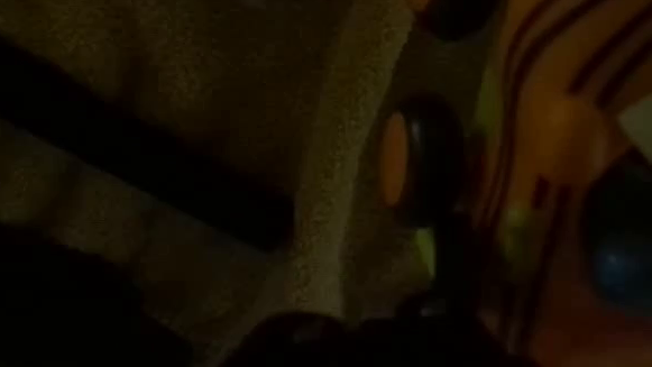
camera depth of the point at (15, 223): 38.7 cm.
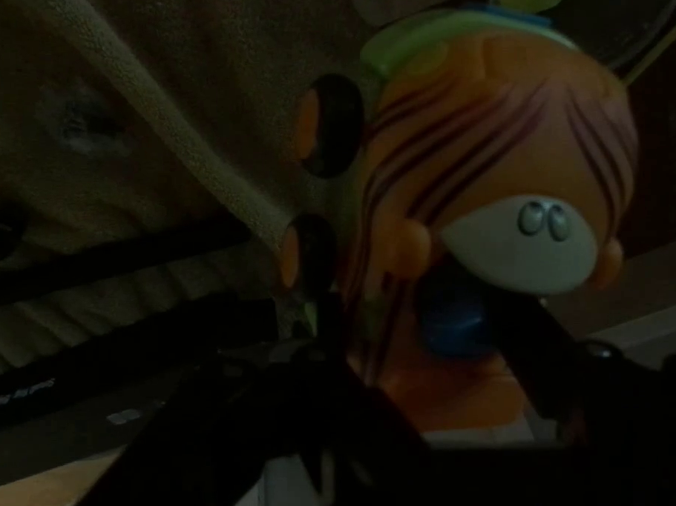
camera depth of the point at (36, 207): 40.1 cm.
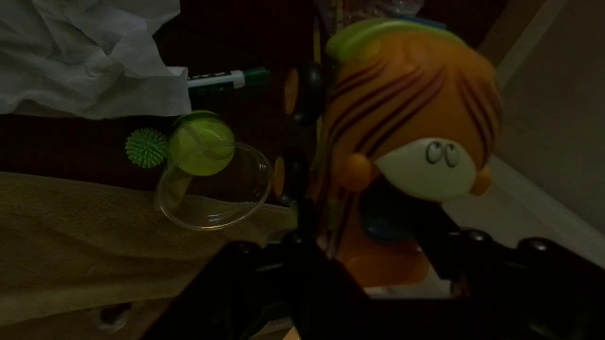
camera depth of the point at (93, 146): 33.4 cm.
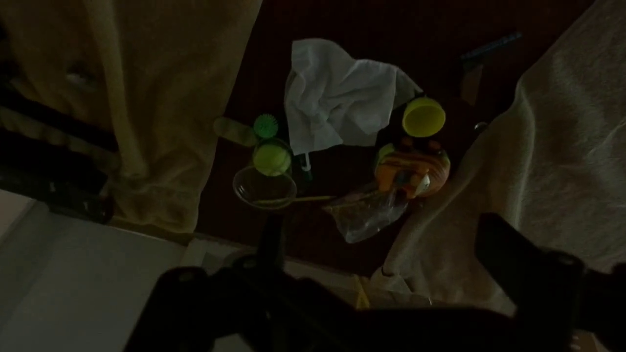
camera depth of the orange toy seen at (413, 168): 55.8 cm.
